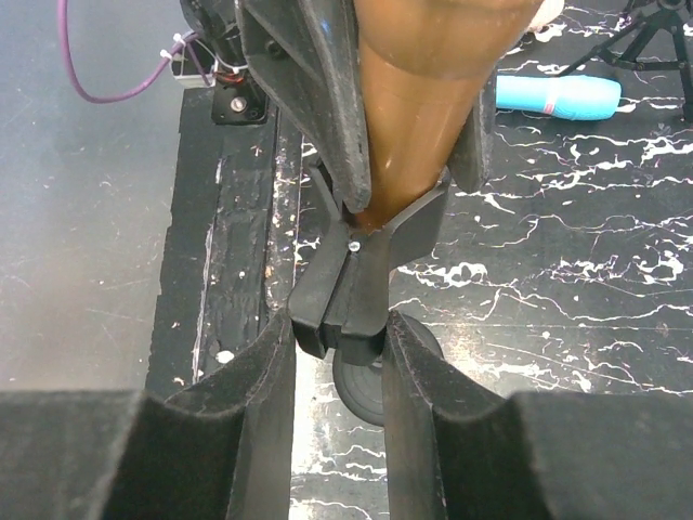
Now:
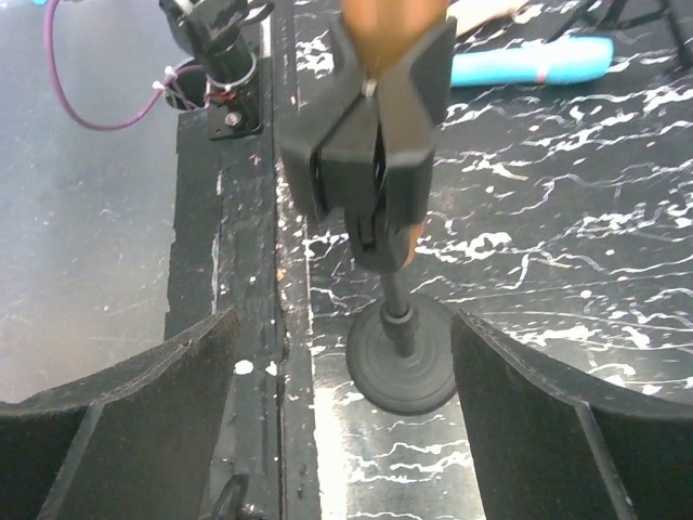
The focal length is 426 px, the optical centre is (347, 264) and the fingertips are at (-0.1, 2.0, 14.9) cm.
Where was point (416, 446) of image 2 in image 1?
[370, 450]
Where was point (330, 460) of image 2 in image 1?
[295, 452]
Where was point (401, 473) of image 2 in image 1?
[354, 472]
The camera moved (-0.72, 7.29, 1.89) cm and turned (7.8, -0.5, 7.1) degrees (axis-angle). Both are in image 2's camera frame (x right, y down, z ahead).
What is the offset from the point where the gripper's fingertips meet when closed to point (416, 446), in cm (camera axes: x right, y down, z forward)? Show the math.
Match in image 1: (370, 450)
Lens distortion: small
Corrected for the turn = (370, 450) rotated by (-7.8, 0.5, -7.1) degrees = (404, 519)
Disparity in y = 519 - 446 = 73 px
Pixels from centre = 519 - 264 = 255 px
Depth = (focal length · move down - pixels from centre · move ahead) / disparity = (426 · 7.29 - 255 · 1.89) / 73 = (3105.54 - 481.95) / 73 = 2623.59 / 73 = 35.9 cm
Right of the camera = (x - centre x) · depth / focal length = (416 - 347) · 35.9 / 426 = 5.8 cm
Down from the camera = (y - centre y) · depth / focal length = (446 - 264) · 35.9 / 426 = 15.3 cm
From the fingertips = (right, down, depth) - fingertips = (5.8, 15.3, 35.9) - (-0.1, 2.0, 14.9) = (5.9, 13.3, 21.0) cm
Is that point where the fingertips would close? no
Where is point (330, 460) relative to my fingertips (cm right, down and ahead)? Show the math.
Match in image 1: (295, 452)
Lens distortion: small
Corrected for the turn = (295, 452) rotated by (-7.8, 0.5, -7.1) degrees = (324, 531)
Disparity in y = 531 - 460 = 71 px
Pixels from centre = 531 - 264 = 267 px
Depth = (focal length · move down - pixels from centre · move ahead) / disparity = (426 · 7.29 - 267 · 1.89) / 71 = (3105.54 - 504.63) / 71 = 2600.91 / 71 = 36.6 cm
Right of the camera ≈ -1.4 cm
Down from the camera ≈ 17.0 cm
From the fingertips = (right, down, depth) - fingertips = (-1.4, 17.0, 36.6) - (-0.1, 2.0, 14.9) = (-1.3, 15.0, 21.7) cm
Is that point where the fingertips would close? no
